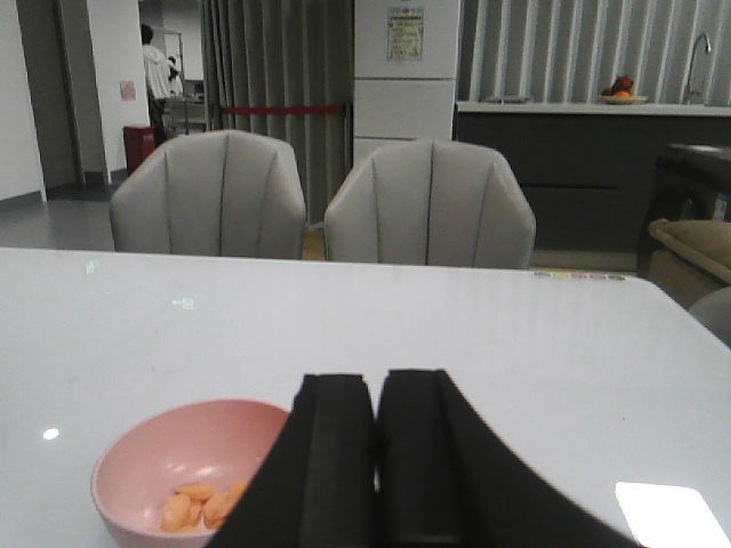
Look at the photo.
The camera sees the surface at <406, 38> at a depth of 3.04 meters.
The camera sees the surface at <412, 71> at a depth of 3.08 meters.
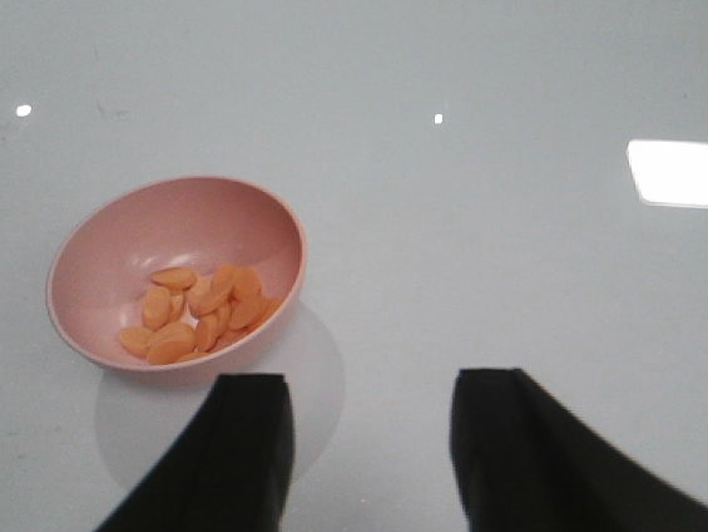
The camera sees the surface at <367, 176> at a depth of 0.46 meters.
The camera sees the surface at <65, 90> at a depth of 0.54 meters.
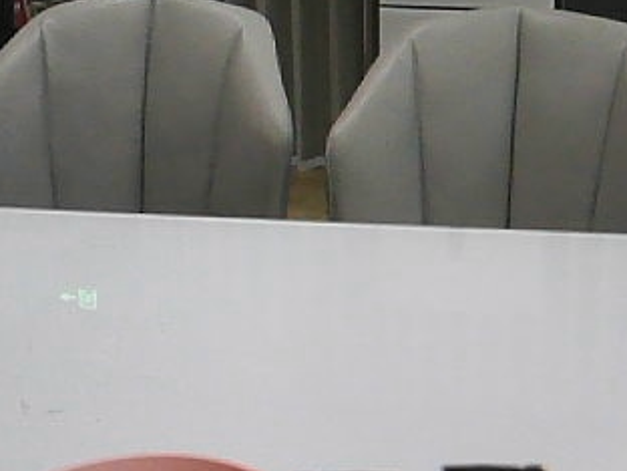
The camera sees the surface at <125, 35> at a depth of 1.46 meters.
The camera sees the surface at <193, 95> at a depth of 1.42 meters.
